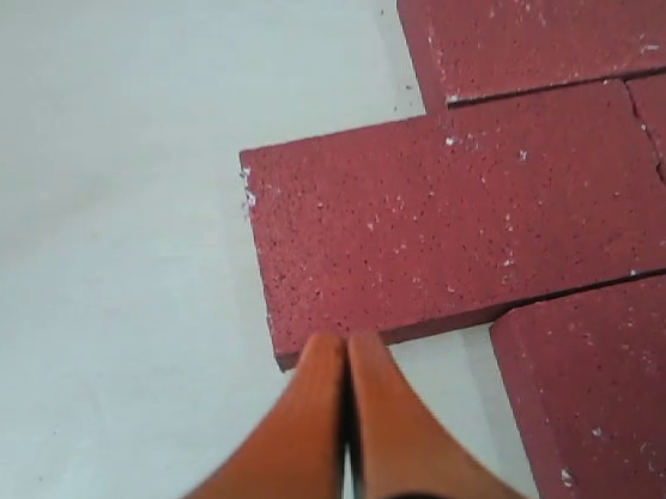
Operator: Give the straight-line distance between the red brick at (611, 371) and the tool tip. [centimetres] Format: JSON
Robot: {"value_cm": 22.5}
